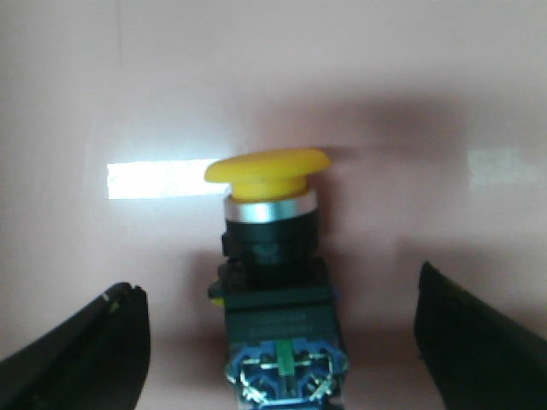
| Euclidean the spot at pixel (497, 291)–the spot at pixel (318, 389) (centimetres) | 7.5 |
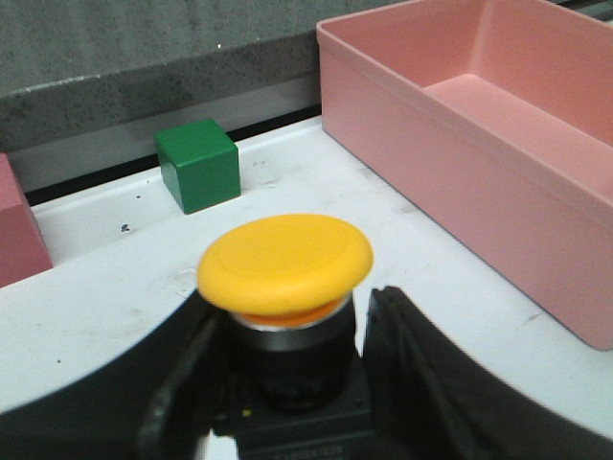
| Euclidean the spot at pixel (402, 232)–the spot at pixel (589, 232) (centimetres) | 12.8 |
